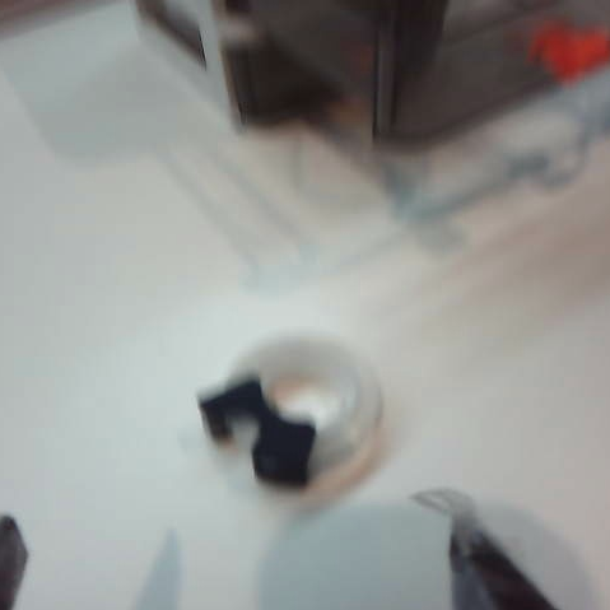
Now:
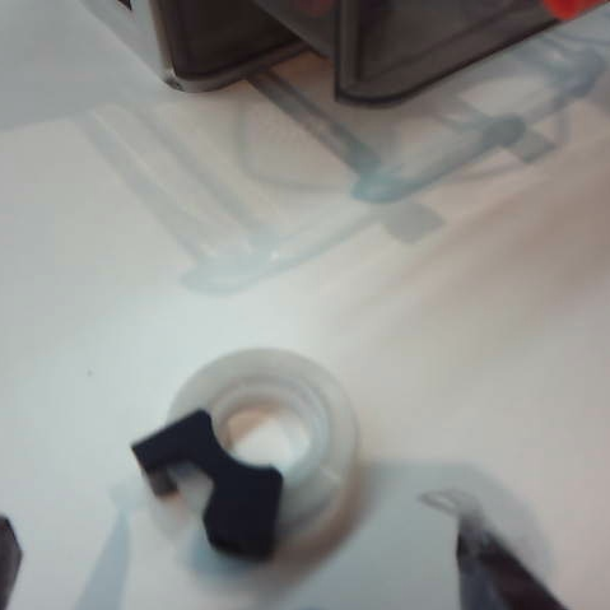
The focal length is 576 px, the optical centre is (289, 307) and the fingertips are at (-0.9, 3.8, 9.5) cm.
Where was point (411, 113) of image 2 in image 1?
[444, 149]
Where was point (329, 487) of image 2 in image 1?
[354, 437]
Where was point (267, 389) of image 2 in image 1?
[307, 362]
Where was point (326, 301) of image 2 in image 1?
[362, 299]
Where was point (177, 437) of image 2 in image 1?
[233, 389]
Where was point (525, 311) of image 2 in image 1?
[537, 316]
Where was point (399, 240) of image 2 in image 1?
[428, 253]
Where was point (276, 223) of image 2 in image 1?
[323, 238]
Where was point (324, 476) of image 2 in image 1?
[350, 429]
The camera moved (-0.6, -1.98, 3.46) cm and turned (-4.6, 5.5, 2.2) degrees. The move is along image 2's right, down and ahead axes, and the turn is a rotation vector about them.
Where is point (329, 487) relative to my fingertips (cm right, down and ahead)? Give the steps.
In image 1: (354, 437)
Lens distortion: small
Without the rotation = (354, 437) rotated by (4.6, -5.5, -2.2) degrees = (302, 387)
Disparity in y = 387 - 487 = -100 px
Pixels from centre = 387 - 307 = 80 px
Depth = (focal length * move down - pixels from centre * move ahead) / disparity = (576 * (-1.98) - 80 * 3.46) / (-100) = (-1140.48 - 276.8) / (-100) = -1417.28 / (-100) = 14.2 cm
Right of the camera = (x - centre x) * depth / focal length = (329 - 289) * 14.2 / 576 = 1.0 cm
Down from the camera = (y - centre y) * depth / focal length = (487 - 307) * 14.2 / 576 = 4.4 cm
Offset = (right, down, depth) - fingertips = (1.0, 4.4, 14.2) - (-0.9, 3.8, 9.5) = (1.9, 0.6, 4.7) cm
Is that point where the fingertips would close? no
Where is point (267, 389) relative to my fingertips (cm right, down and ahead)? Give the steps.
In image 1: (307, 362)
Lens distortion: small
Without the rotation = (307, 362) rotated by (4.6, -5.5, -2.2) degrees = (253, 316)
Disparity in y = 316 - 389 = -73 px
Pixels from centre = 316 - 307 = 9 px
Depth = (focal length * move down - pixels from centre * move ahead) / disparity = (576 * (-1.98) - 9 * 3.46) / (-73) = (-1140.48 - 31.14) / (-73) = -1171.62 / (-73) = 16.0 cm
Right of the camera = (x - centre x) * depth / focal length = (267 - 289) * 16.0 / 576 = -0.6 cm
Down from the camera = (y - centre y) * depth / focal length = (389 - 307) * 16.0 / 576 = 2.3 cm
Offset = (right, down, depth) - fingertips = (-0.6, 2.3, 16.0) - (-0.9, 3.8, 9.5) = (0.3, -1.5, 6.5) cm
Is that point where the fingertips would close? no
